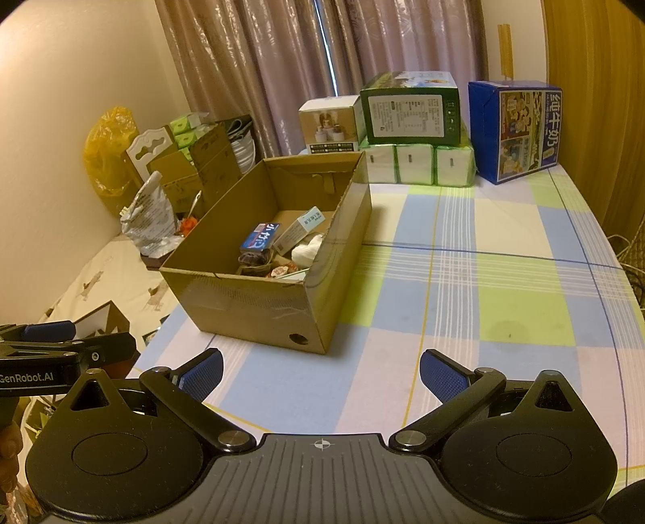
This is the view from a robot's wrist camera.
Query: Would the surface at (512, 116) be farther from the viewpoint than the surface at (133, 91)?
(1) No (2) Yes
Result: 1
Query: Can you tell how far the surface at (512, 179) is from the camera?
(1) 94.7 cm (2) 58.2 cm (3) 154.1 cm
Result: 2
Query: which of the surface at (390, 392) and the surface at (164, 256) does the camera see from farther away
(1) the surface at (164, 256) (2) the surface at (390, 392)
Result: 1
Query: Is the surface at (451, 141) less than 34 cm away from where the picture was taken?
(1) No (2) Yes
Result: 1
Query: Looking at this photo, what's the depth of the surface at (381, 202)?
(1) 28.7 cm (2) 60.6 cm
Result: 2
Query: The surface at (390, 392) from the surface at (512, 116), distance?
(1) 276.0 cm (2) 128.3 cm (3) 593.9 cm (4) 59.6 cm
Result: 4
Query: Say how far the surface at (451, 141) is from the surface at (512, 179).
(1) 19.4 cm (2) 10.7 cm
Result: 1
